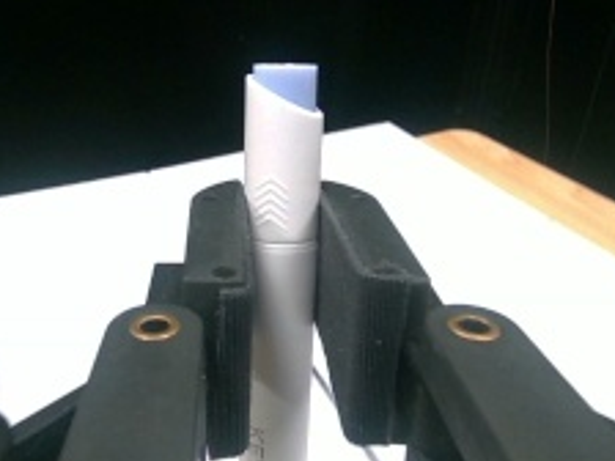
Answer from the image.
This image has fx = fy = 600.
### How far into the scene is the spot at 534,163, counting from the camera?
60.6 cm.

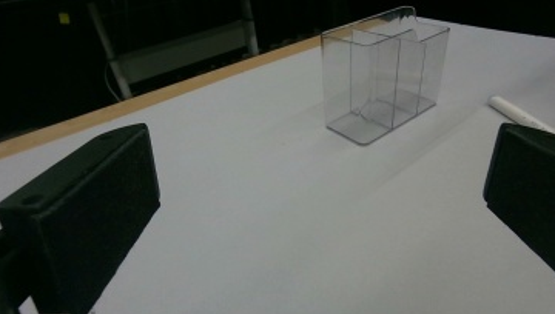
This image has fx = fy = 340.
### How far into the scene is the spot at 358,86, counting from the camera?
30.9 cm.

